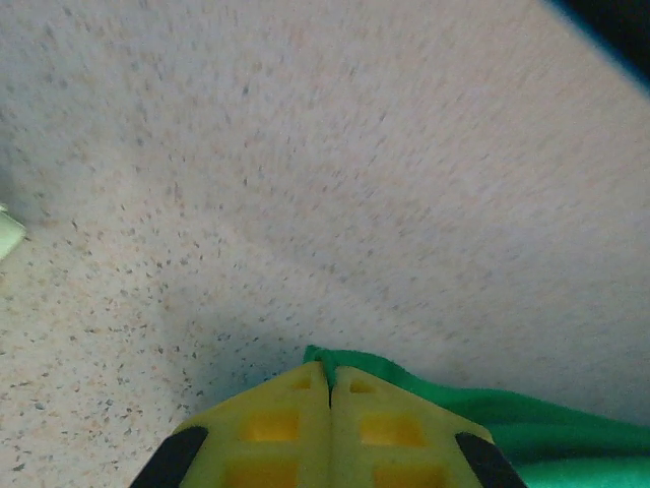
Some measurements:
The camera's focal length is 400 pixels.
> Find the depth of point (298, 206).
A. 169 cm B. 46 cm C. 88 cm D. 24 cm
D.
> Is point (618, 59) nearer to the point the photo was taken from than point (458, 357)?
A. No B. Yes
A.
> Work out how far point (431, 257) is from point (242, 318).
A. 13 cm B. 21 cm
A.
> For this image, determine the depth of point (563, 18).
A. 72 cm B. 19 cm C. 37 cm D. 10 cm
C.
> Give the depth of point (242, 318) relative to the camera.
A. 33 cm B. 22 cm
B.
